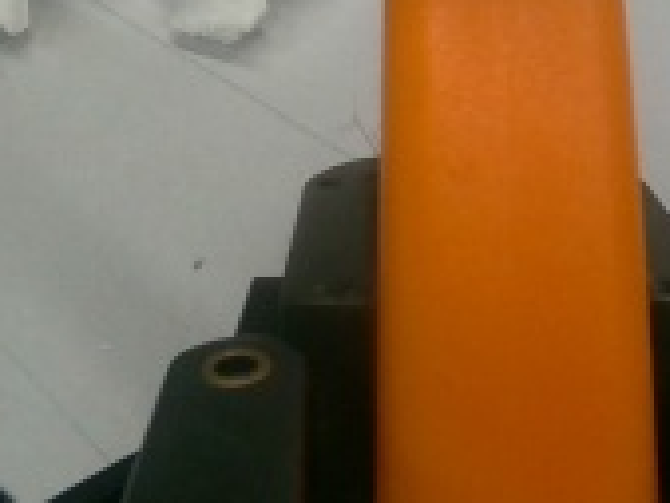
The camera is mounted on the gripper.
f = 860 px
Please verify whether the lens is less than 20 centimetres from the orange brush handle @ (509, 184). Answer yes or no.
Yes.
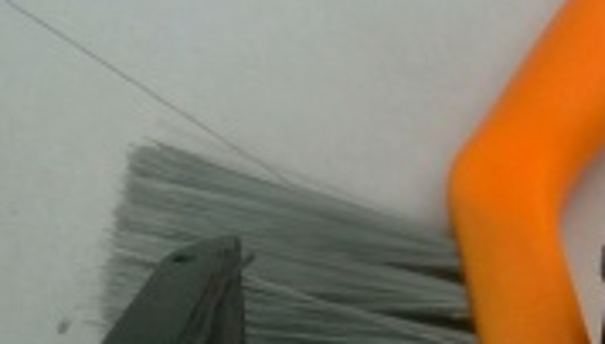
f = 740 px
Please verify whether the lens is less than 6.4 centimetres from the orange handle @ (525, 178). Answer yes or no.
No.
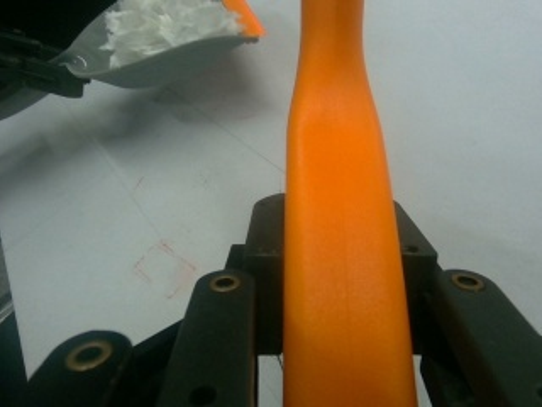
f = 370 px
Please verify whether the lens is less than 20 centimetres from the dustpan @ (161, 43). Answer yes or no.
No.
